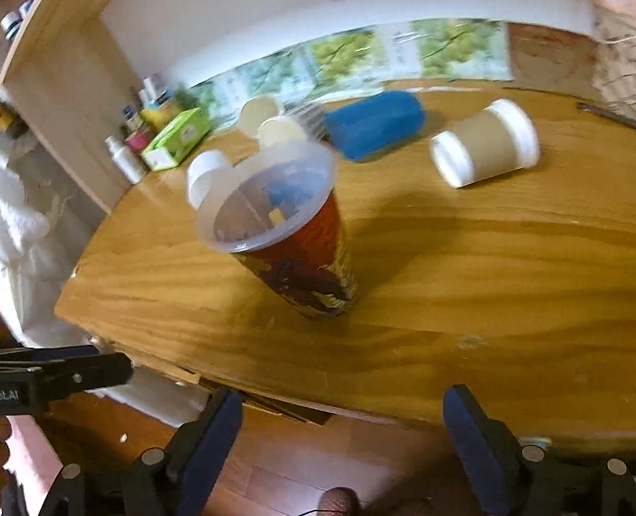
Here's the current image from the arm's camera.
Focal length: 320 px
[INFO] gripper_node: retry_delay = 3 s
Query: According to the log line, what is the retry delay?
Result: 3 s
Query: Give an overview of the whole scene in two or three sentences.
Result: Several cups sit or lie on a desk, with a tall, colourful one standing nearest the camera. A small green box and some other small items are at the back left, and pictures of trees run along the back. Dark gripper fingers reach in from the bottom of the view, above a reddish-brown floor.
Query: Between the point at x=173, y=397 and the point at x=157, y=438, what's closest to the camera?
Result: That's the point at x=173, y=397.
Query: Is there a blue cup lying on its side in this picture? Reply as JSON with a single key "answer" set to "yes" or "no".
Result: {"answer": "yes"}
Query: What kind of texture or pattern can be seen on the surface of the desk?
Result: Wood grain
